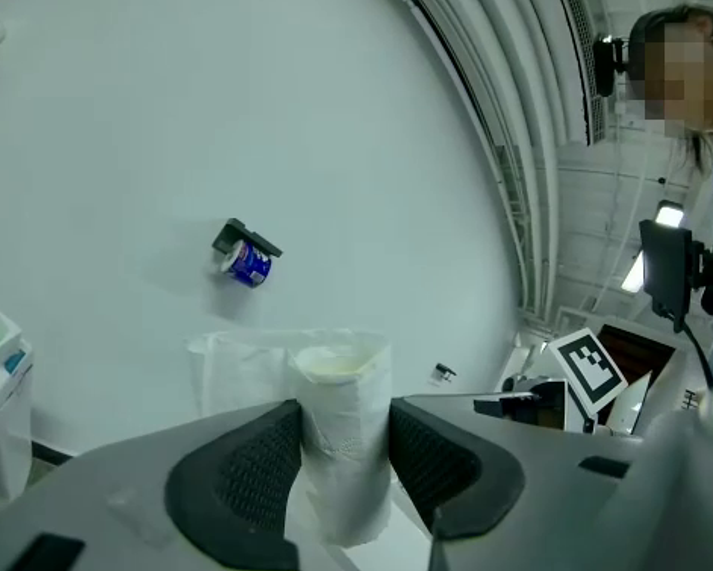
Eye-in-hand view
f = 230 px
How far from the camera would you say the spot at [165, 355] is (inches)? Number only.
21
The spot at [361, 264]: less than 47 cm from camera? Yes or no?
No
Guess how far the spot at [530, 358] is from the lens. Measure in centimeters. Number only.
390
